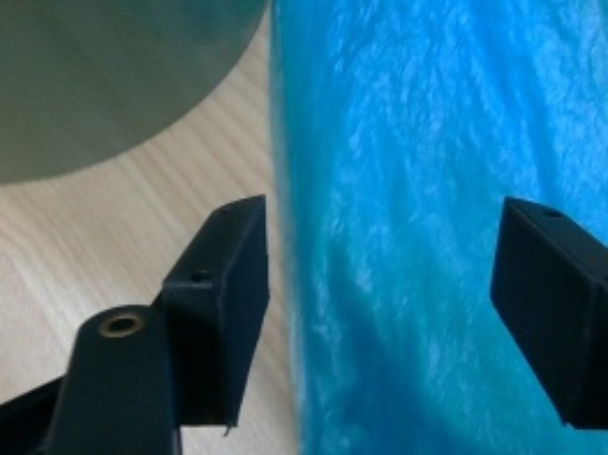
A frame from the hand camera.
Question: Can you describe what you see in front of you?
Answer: My two black gripper fingers are in the lower part of the view, over a light wood-grain surface. A shiny, wrinkled blue sheet or bag that looks like plastic fills much of the right side. In the upper left is part of a smooth, greyish-green object with a curved edge.

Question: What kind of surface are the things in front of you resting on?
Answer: A light wood-grain surface.

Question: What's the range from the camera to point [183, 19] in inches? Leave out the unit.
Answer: 5.1

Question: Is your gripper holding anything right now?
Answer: No, the fingers look open and nothing is clamped between them.

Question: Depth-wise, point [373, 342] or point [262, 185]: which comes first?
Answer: point [373, 342]

